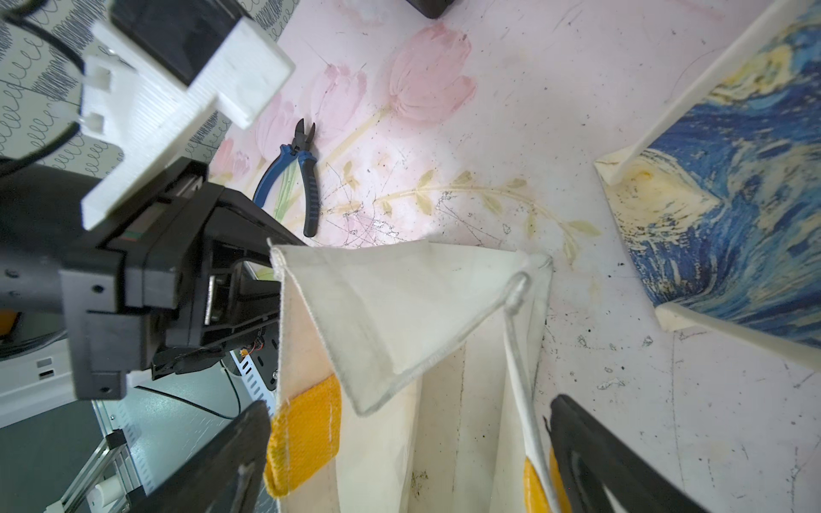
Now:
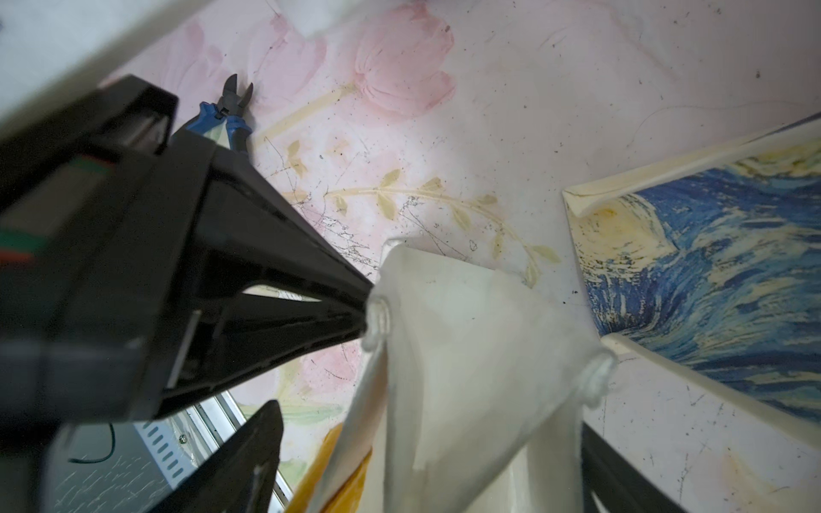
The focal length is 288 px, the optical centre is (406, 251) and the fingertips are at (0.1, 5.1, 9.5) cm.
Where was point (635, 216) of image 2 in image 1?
[665, 173]
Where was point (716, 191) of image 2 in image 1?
[714, 126]
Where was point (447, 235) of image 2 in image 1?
[480, 222]
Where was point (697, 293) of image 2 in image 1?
[749, 243]
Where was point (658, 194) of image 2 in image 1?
[670, 143]
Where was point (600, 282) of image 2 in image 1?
[645, 249]
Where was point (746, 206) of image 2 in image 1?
[748, 135]
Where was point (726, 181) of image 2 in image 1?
[715, 115]
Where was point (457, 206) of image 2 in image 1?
[488, 194]
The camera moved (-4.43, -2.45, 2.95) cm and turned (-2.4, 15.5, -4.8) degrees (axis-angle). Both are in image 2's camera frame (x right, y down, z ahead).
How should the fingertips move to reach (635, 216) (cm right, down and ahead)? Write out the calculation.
In image 1: (665, 173)
Lens distortion: small
Without the rotation = (665, 173) rotated by (2.4, -15.5, 4.8) degrees = (556, 190)
Shift in x = 556 - 635 = -79 px
Pixels from centre = 556 - 406 = 150 px
Depth = (focal length · move right - pixels from centre · move ahead) / shift = (288 · (-4.43) - 150 · 2.95) / (-79) = (-1275.84 - 442.5) / (-79) = -1718.34 / (-79) = 21.8 cm
Right of the camera ≈ 17.4 cm
Down from the camera ≈ -2.4 cm
From the fingertips = (right, down, depth) - fingertips = (17.4, -2.4, 21.8) - (0.1, 5.1, 9.5) = (17.3, -7.5, 12.3) cm
Would the fingertips close on that exact spot? no
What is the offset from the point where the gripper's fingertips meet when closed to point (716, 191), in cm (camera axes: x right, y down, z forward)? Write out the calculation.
In image 1: (714, 126)
Lens distortion: small
Without the rotation = (714, 126) rotated by (2.4, -15.5, 4.8) degrees = (592, 157)
Shift in x = 592 - 716 = -124 px
Pixels from centre = 592 - 406 = 186 px
Depth = (focal length · move right - pixels from centre · move ahead) / shift = (288 · (-4.43) - 186 · 2.95) / (-124) = (-1275.84 - 548.7) / (-124) = -1824.54 / (-124) = 14.7 cm
Right of the camera ≈ 15.9 cm
Down from the camera ≈ -2.9 cm
From the fingertips = (right, down, depth) - fingertips = (15.9, -2.9, 14.7) - (0.1, 5.1, 9.5) = (15.8, -8.0, 5.2) cm
Would the fingertips close on that exact spot? no
